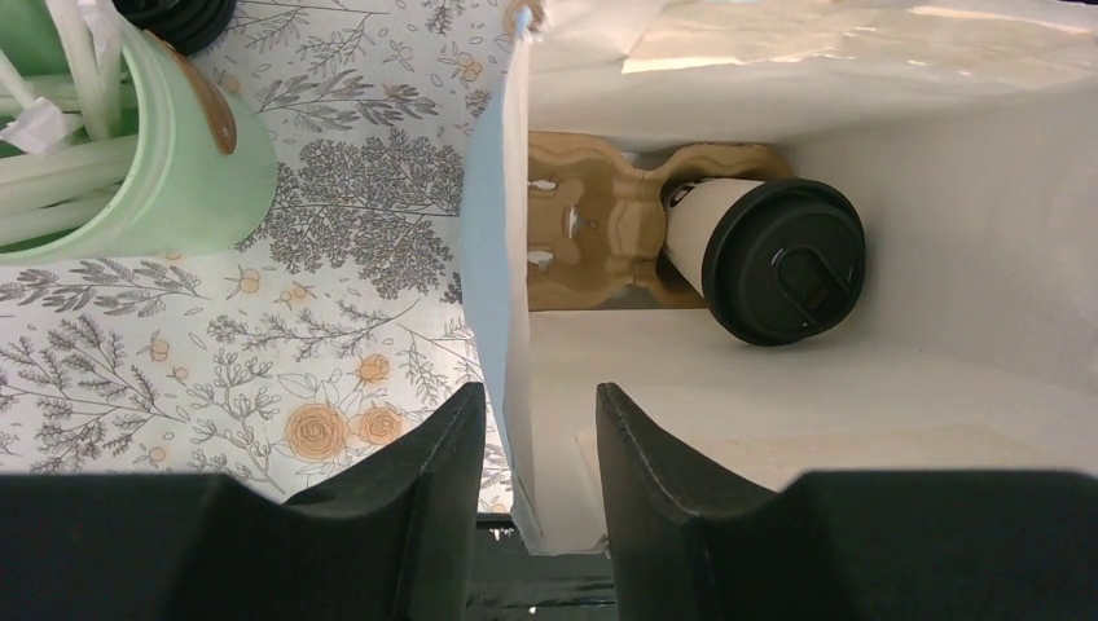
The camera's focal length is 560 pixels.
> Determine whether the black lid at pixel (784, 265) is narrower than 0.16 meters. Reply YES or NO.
YES
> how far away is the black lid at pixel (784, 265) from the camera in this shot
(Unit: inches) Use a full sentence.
Looking through the camera, the black lid at pixel (784, 265) is about 10.8 inches away.
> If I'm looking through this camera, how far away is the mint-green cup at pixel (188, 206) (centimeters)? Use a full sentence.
The estimated depth of the mint-green cup at pixel (188, 206) from the camera is 24.2 centimeters.
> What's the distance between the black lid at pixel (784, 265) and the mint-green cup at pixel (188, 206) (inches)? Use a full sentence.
The estimated distance from the mint-green cup at pixel (188, 206) to the black lid at pixel (784, 265) is 10.9 inches.
